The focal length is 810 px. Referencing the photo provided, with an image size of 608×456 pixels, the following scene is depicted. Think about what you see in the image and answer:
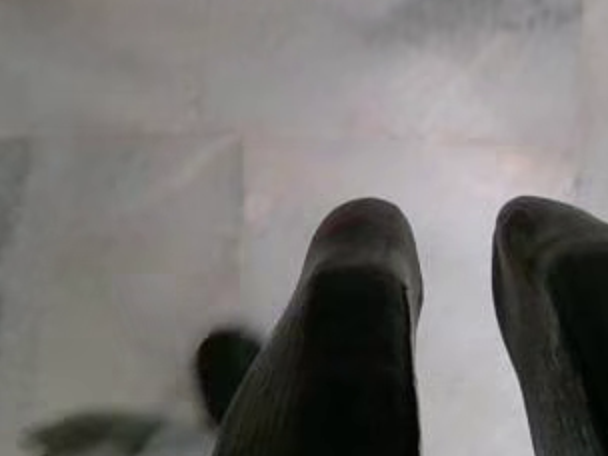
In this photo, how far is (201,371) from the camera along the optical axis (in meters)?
0.673

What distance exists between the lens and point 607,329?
0.212ft

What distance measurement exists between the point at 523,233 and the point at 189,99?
616 mm

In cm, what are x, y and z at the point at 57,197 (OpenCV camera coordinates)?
(-20.3, -2.6, 69.2)

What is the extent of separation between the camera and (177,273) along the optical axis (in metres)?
0.676

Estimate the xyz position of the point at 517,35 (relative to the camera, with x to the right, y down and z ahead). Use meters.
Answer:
(0.175, -0.158, 0.648)

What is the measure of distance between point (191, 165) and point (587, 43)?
0.341 m

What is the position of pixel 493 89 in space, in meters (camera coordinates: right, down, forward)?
(0.155, -0.113, 0.649)

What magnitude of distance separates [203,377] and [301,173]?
0.597 feet

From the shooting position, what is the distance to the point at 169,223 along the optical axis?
679mm

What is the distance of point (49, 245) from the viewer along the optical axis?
69.2cm

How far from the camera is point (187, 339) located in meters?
0.674

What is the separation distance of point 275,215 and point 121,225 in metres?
0.128

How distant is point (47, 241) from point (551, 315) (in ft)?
2.175

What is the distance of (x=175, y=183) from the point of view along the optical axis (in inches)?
26.73

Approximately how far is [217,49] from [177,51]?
3.4 centimetres

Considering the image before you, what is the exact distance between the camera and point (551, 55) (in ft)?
2.117

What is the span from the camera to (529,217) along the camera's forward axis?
0.086 meters
